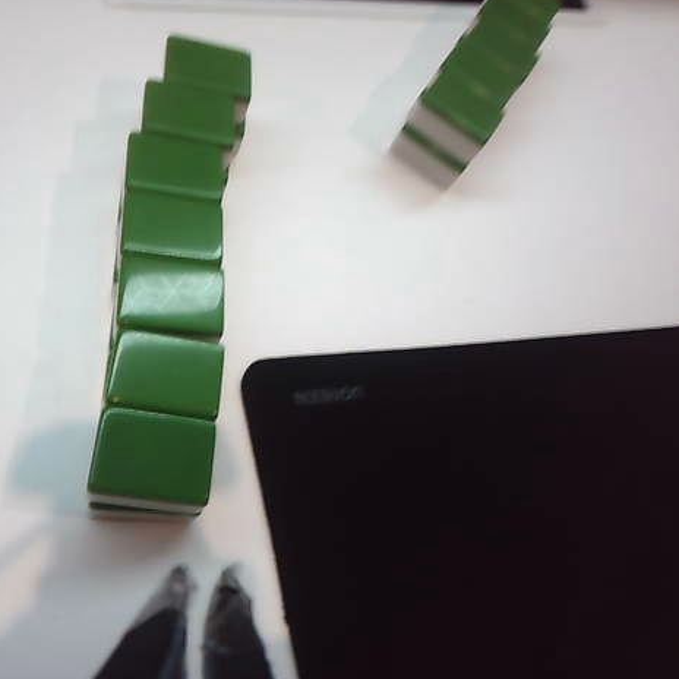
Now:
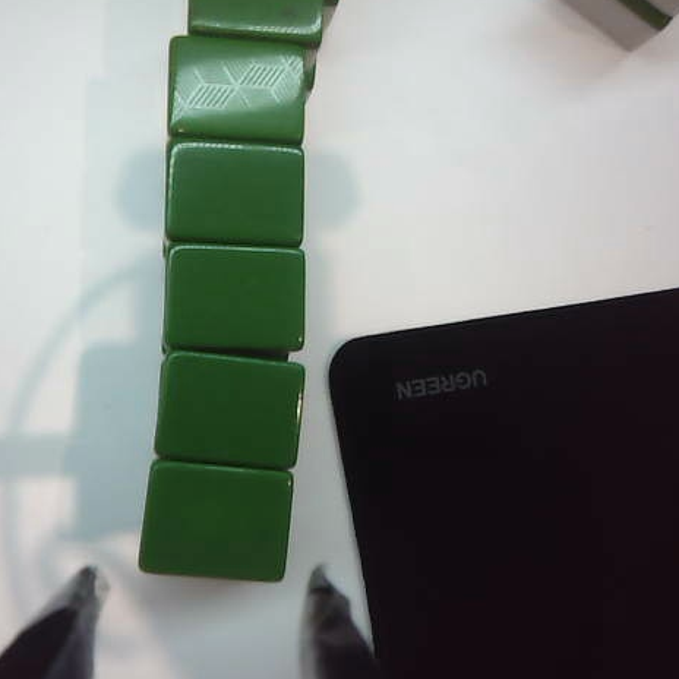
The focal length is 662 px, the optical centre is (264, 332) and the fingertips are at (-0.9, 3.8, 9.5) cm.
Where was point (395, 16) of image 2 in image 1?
[283, 152]
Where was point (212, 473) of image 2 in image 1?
[153, 419]
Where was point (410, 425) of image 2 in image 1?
[306, 424]
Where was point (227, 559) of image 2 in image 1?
[162, 485]
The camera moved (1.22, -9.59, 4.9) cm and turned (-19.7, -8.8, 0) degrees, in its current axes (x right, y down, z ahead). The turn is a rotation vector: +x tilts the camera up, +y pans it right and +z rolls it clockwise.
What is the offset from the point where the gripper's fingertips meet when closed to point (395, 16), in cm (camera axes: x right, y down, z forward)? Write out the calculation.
Same point in image 1: (283, 152)
Lens distortion: small
With the camera's turn undone = (283, 152) rotated by (19.7, 8.8, 0) degrees = (400, -137)
Disparity in y = -137 − 16 = -153 px
Pixels from centre = -137 − 332 = -469 px
Depth = (focal length × move down − pixels from centre × move ahead) / disparity = (662 × (-9.59) − (-469) × 4.9) / (-153) = (-6348.58 − (-2298.1)) / (-153) = -4050.48 / (-153) = 26.5 cm
Right of the camera ≈ 5.2 cm
Down from the camera ≈ -12.5 cm
Offset = (right, down, depth) − fingertips = (5.2, -12.5, 26.5) − (-0.9, 3.8, 9.5) = (6.1, -16.3, 17.0) cm
Between the fingers? no
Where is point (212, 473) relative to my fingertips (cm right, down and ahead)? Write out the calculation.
Same point in image 1: (153, 419)
Lens distortion: small
With the camera's turn undone = (153, 419) rotated by (19.7, 8.8, 0) degrees = (256, 189)
Disparity in y = 189 − 473 = -284 px
Pixels from centre = 189 − 332 = -143 px
Depth = (focal length × move down − pixels from centre × move ahead) / disparity = (662 × (-9.59) − (-143) × 4.9) / (-284) = (-6348.58 − (-700.7)) / (-284) = -5647.88 / (-284) = 19.9 cm
Right of the camera = (x − centre x) × depth / focal length = (212 − 264) × 19.9 / 662 = -1.6 cm
Down from the camera = (y − centre y) × depth / focal length = (473 − 332) × 19.9 / 662 = 4.2 cm
Offset = (right, down, depth) − fingertips = (-1.6, 4.2, 19.9) − (-0.9, 3.8, 9.5) = (-0.7, 0.4, 10.4) cm
Between the fingers? no
